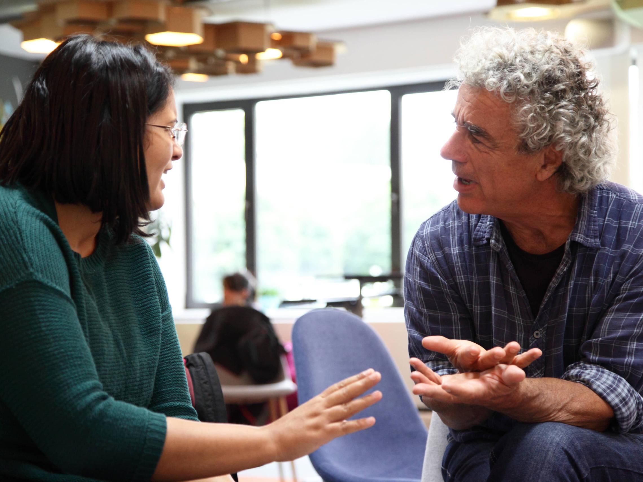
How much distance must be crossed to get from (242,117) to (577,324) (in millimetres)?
5804

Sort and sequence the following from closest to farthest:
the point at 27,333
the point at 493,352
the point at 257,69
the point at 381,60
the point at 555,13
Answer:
the point at 27,333 → the point at 493,352 → the point at 555,13 → the point at 257,69 → the point at 381,60

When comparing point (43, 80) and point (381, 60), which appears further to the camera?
point (381, 60)

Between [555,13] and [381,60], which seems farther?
[381,60]

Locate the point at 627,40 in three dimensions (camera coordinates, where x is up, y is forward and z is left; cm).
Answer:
(138, 503, -211)

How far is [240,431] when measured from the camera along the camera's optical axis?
3.56 ft

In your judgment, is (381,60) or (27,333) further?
(381,60)

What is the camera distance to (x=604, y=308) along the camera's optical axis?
1505mm

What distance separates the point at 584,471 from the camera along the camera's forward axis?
1317mm

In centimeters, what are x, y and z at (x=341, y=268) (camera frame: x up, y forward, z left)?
(-25, 677, -19)

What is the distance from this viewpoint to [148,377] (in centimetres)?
128

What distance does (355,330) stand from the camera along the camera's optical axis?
227cm

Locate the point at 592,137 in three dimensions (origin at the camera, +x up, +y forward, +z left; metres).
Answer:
(0.23, 1.58, -0.59)

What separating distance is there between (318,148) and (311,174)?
24 centimetres

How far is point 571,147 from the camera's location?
5.09ft

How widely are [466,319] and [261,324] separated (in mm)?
2163

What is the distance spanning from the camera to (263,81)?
6596mm

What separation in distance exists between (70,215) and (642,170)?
488 centimetres

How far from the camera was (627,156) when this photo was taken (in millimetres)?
5087

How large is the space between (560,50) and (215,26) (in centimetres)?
325

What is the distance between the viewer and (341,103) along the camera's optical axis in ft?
22.1

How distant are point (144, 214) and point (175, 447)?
413mm

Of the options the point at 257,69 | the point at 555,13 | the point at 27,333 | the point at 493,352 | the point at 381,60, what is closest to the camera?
the point at 27,333
